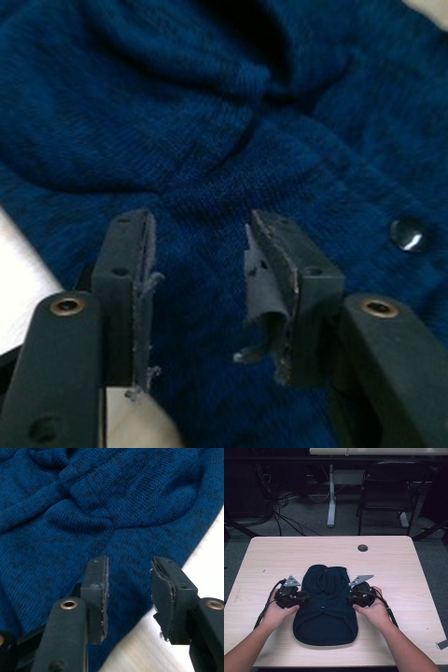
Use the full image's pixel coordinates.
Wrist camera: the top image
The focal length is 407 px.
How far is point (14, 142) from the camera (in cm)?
14.0
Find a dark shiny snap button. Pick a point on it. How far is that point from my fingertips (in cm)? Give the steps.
Where the fingertips would meet: at (200, 250), depth ≈ 11.4 cm
Dark shiny snap button: at (411, 232), depth ≈ 13.0 cm
Forward = object depth - fingertip depth = 13.0 - 11.4 = 1.6 cm
Right of the fingertips ≈ 6.9 cm
Down from the fingertips ≈ -0.5 cm
Total distance = √(forward² + right² + down²) = √(1.6² + 6.9² + (-0.5)²) = 7.1 cm
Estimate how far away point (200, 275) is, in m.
0.116
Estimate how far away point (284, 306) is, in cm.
7.7
